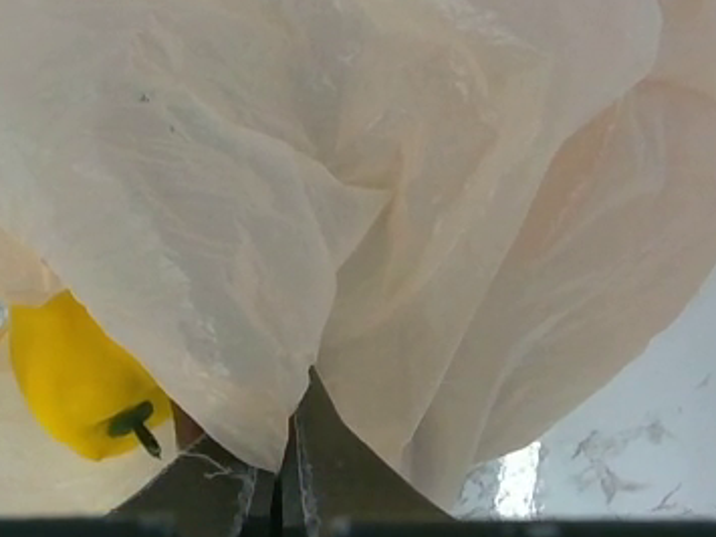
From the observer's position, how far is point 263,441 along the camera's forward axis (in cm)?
10.1

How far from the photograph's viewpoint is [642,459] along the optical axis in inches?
13.20

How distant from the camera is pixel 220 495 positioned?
0.274 feet

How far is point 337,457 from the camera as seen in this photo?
96mm

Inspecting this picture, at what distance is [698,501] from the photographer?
1.090ft

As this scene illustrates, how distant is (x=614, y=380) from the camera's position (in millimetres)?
339

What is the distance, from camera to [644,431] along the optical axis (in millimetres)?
336

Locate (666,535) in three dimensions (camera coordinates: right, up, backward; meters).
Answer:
(0.013, -0.011, -0.035)

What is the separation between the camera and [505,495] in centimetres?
33.8

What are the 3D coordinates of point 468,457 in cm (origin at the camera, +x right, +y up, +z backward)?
(4.5, -7.8, -33.0)

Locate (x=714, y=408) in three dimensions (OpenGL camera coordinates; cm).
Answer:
(14.5, -5.7, -33.5)

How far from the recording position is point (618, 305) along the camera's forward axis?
1.071ft
